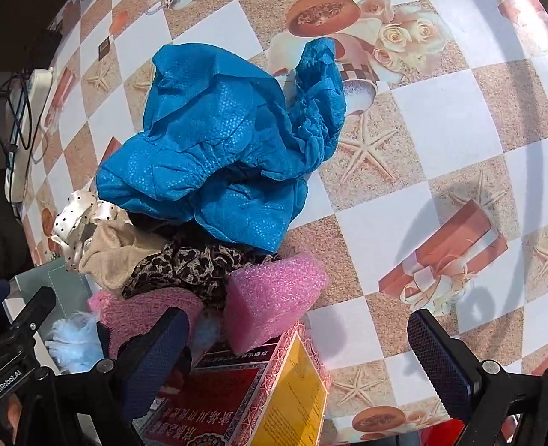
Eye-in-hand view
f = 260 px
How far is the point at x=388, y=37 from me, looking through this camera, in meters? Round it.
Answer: 0.13 meters
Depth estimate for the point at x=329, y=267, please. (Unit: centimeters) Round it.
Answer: 18 centimeters
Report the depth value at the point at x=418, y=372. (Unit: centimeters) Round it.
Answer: 18 centimeters
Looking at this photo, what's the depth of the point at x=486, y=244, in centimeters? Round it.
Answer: 14 centimeters
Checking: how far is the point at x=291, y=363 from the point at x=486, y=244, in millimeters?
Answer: 161 millimeters
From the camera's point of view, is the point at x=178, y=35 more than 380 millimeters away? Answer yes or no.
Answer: No
